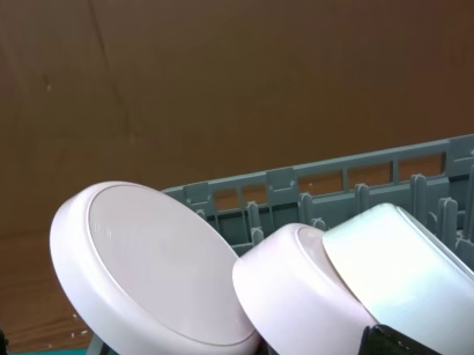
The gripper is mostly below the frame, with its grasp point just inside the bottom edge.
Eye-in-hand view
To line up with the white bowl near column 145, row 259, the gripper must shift left.
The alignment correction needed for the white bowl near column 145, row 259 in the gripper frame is 2.7 cm to the left and 6.8 cm down.
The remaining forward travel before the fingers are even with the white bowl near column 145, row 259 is 14.6 cm.
